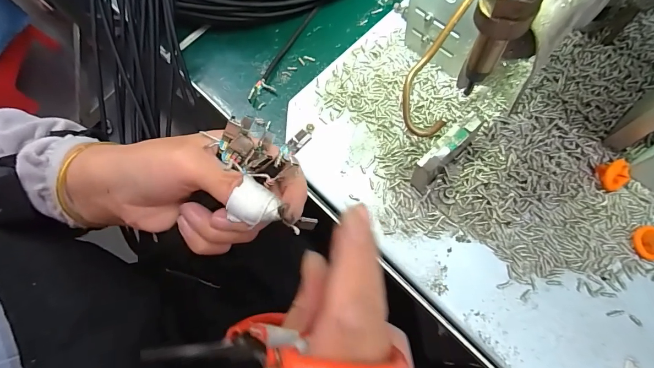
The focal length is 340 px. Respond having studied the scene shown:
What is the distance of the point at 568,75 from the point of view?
0.830 feet

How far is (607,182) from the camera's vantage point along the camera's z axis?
22.2 cm

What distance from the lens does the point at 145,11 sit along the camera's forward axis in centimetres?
30.0

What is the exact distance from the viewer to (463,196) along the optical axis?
22.9cm

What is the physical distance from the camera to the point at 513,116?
0.796 feet

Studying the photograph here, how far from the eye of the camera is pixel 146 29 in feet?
0.998

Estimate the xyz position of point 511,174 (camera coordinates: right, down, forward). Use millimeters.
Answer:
(123, -6, 230)

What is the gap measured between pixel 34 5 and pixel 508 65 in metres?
1.959

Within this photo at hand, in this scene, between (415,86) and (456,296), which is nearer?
(456,296)

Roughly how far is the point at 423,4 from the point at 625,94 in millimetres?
156

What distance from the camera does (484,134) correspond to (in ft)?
0.790

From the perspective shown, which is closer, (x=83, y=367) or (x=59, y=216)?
(x=83, y=367)

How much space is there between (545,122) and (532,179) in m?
0.044

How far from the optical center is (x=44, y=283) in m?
0.170

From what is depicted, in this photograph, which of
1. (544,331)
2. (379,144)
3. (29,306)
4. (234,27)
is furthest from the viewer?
(234,27)

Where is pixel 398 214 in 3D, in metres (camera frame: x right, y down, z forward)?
(0.049, 0.021, 0.235)

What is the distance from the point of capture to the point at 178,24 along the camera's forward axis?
0.325 metres

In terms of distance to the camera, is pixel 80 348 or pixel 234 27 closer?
pixel 80 348

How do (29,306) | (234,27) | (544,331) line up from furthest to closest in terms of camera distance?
(234,27) > (544,331) > (29,306)

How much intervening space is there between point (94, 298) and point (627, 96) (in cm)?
36.4

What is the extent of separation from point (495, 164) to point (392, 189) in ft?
0.230

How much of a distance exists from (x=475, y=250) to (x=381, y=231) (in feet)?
0.200

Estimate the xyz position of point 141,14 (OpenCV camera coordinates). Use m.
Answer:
(-0.161, -0.148, 0.300)
